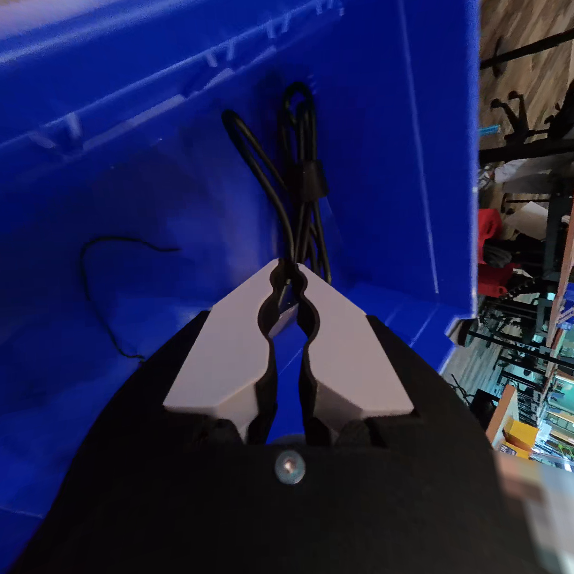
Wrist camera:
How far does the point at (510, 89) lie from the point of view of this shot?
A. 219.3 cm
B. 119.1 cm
A
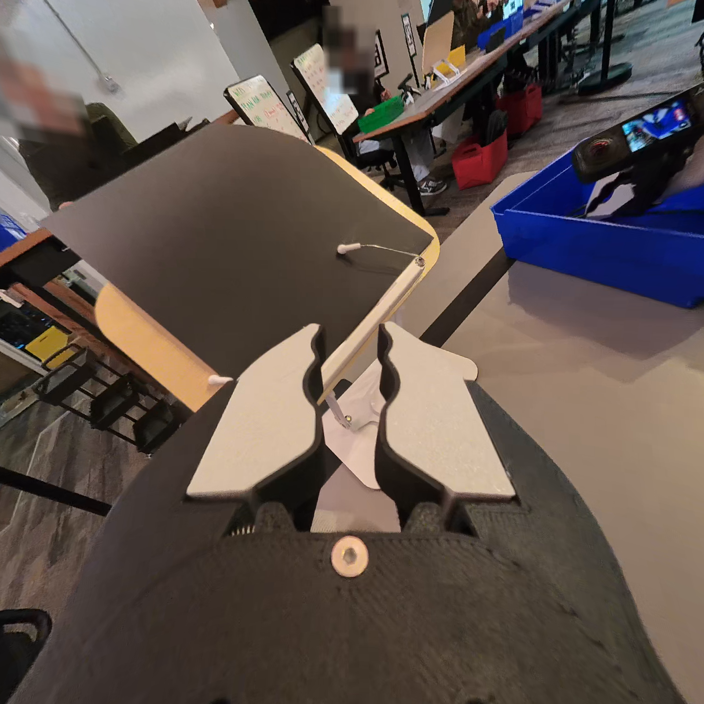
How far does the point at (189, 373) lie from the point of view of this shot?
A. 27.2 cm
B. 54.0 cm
A
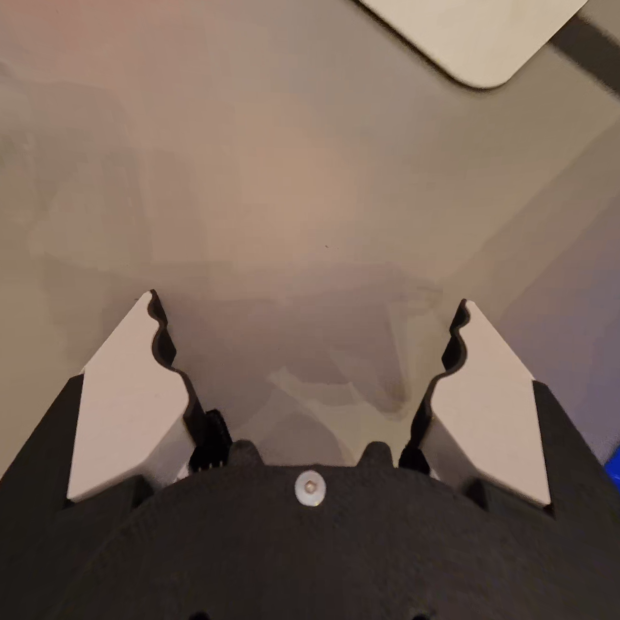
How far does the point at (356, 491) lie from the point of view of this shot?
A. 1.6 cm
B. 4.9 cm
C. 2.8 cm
B
